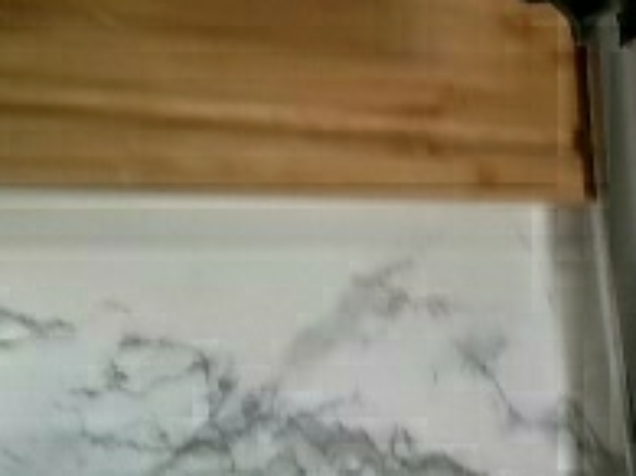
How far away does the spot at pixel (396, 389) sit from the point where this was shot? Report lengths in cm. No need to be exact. 28 cm
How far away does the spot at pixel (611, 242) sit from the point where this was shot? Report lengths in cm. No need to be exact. 28 cm
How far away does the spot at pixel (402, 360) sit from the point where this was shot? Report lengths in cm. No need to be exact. 28 cm
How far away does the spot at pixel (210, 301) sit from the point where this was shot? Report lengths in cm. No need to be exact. 26 cm
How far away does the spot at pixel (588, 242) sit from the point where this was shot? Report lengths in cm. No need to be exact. 31 cm
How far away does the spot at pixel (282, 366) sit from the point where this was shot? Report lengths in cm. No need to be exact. 26 cm
